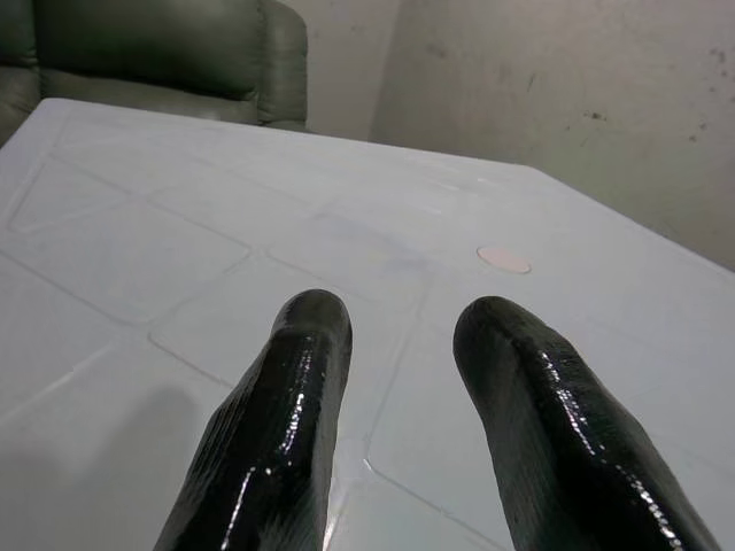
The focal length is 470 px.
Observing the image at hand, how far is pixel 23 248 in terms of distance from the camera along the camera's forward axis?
0.260 meters

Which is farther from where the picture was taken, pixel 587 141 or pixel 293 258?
pixel 587 141

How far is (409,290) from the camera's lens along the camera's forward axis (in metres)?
0.323

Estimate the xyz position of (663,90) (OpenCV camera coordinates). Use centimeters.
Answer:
(56.5, -36.0, 90.7)

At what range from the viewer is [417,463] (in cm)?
18.8

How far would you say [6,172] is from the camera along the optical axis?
1.138 feet

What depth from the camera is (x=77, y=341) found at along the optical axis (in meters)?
0.205

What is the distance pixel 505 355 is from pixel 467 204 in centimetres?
50.2

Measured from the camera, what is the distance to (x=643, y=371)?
0.301m

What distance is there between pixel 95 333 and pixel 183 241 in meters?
0.110

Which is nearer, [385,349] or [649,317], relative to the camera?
[385,349]

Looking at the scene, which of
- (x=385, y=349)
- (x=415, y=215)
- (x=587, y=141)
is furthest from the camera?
(x=587, y=141)

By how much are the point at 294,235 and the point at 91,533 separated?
0.252 meters

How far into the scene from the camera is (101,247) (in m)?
0.281

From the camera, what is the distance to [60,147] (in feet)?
1.381

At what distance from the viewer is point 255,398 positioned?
0.207 feet

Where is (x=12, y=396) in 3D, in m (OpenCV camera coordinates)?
(-0.132, 0.045, 0.171)

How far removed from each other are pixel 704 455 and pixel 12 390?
1.027 feet

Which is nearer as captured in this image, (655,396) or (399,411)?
(399,411)

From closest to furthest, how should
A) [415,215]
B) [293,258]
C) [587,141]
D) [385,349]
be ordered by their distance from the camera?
[385,349], [293,258], [415,215], [587,141]

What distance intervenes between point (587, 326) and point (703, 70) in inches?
31.53

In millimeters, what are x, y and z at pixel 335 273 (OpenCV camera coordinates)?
(-25, -1, 321)

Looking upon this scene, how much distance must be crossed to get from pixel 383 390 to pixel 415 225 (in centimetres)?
25.1
